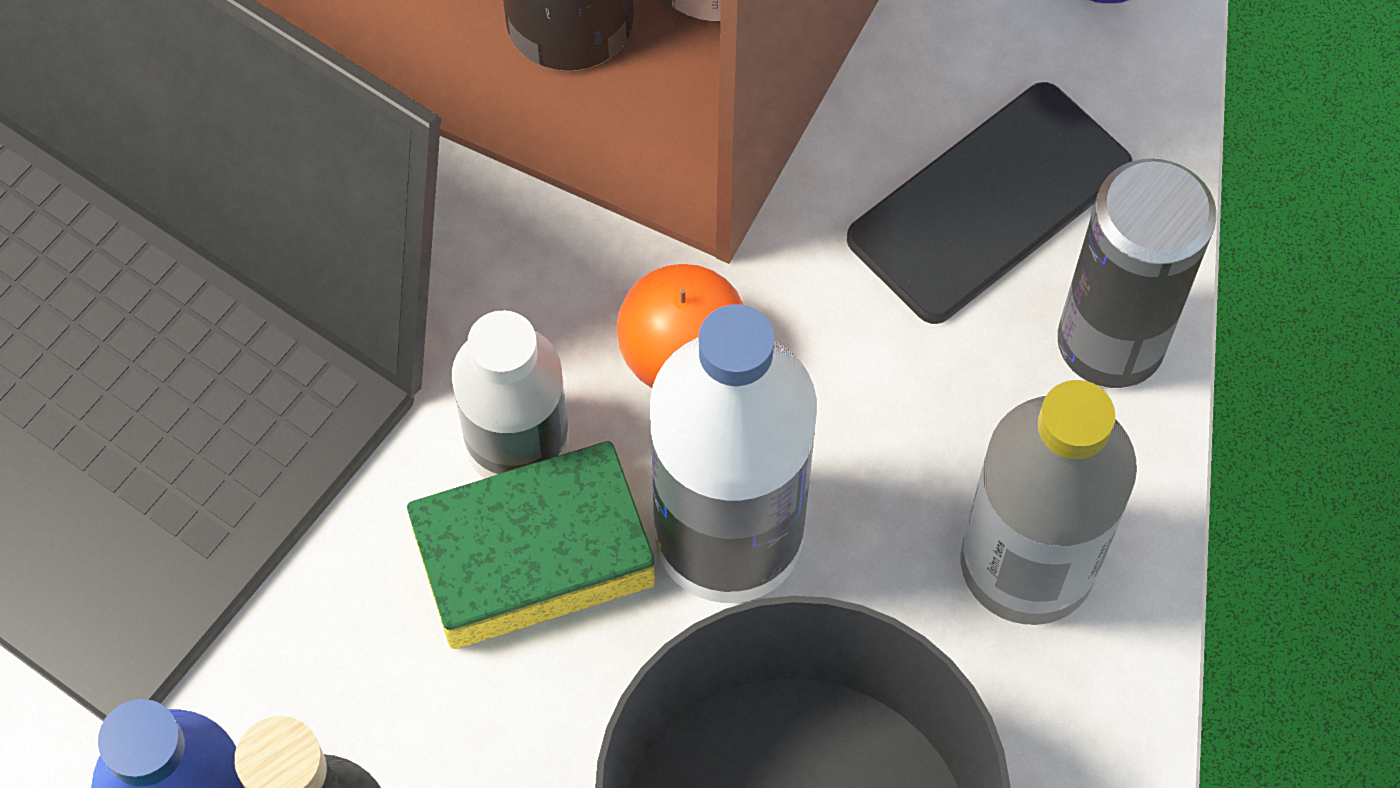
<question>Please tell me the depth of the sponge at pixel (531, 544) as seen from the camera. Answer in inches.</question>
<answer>It's roughly 43.5 inches from the lens.</answer>
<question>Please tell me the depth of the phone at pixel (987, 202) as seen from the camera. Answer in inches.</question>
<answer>It's roughly 47.7 inches from the lens.</answer>
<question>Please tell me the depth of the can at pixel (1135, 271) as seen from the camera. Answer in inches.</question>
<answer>It's roughly 42.1 inches from the lens.</answer>
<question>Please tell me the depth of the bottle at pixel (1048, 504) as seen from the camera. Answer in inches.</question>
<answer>It's roughly 40.0 inches from the lens.</answer>
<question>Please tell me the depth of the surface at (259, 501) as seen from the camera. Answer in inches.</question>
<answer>It's roughly 44.7 inches from the lens.</answer>
